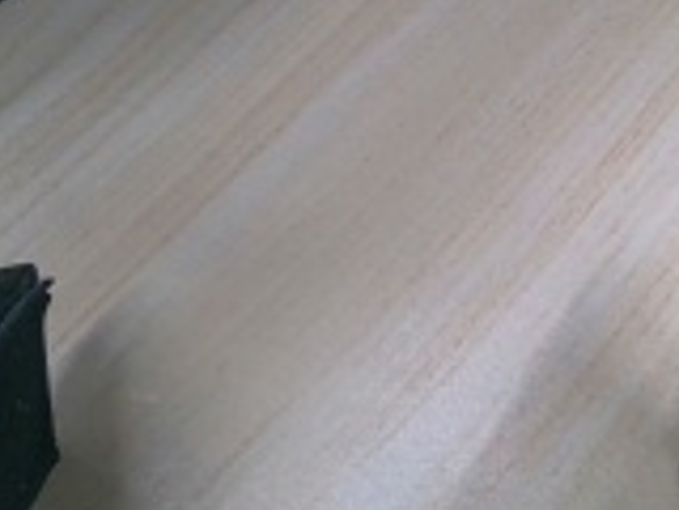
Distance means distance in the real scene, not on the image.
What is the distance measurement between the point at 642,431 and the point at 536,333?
0.053 ft

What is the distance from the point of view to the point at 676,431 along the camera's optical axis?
108mm

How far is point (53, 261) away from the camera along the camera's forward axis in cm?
11.4

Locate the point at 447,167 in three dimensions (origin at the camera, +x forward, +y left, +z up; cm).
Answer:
(12.4, -1.4, 1.2)

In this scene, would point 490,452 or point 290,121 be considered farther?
point 290,121

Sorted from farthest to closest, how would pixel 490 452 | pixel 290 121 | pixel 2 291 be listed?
pixel 290 121
pixel 490 452
pixel 2 291

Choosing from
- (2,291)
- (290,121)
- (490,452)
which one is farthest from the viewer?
(290,121)

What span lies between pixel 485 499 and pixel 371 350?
0.070ft

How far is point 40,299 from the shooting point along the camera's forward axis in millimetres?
87

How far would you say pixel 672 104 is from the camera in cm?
13.2

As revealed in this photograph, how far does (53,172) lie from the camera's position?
12.0 centimetres

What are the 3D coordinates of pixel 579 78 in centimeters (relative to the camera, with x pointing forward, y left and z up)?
(13.3, -3.4, 2.5)

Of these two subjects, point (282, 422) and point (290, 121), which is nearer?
point (282, 422)

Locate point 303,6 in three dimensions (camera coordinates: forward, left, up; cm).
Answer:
(13.7, 0.6, 3.7)

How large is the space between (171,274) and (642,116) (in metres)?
0.069

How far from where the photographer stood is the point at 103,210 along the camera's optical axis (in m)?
0.118

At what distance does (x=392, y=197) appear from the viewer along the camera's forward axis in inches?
4.78

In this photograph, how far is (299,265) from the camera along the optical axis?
116 millimetres

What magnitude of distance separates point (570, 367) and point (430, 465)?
0.84 inches

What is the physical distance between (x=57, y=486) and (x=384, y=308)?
0.143ft

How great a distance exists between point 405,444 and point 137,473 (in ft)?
0.099

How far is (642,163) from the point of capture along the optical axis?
0.127 metres
